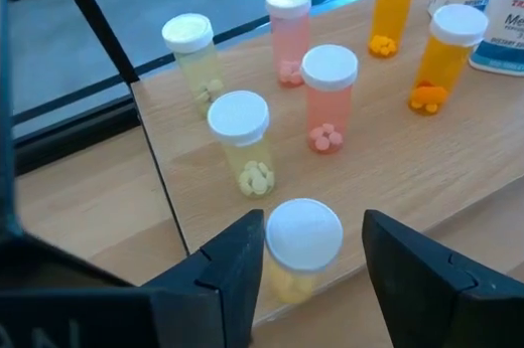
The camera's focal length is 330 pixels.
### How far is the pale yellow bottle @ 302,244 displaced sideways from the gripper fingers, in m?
Left: 0.003 m

